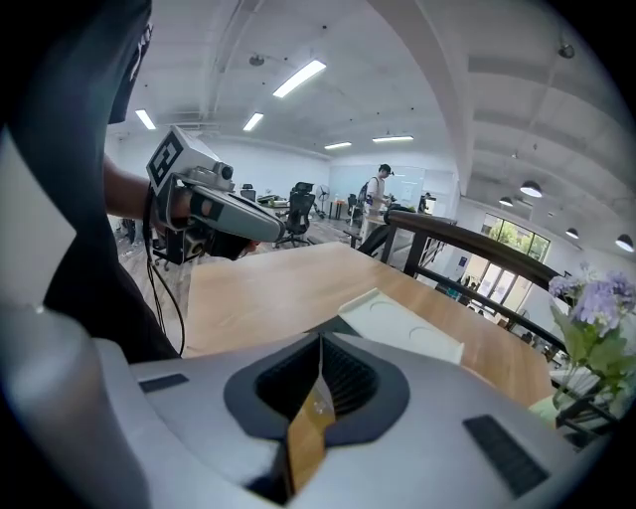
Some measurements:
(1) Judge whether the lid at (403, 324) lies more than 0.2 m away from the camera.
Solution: yep
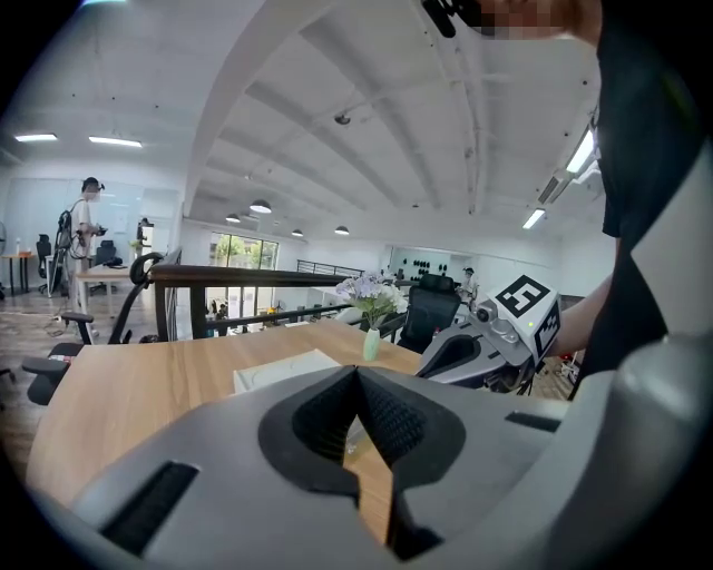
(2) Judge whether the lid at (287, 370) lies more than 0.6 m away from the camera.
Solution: nope
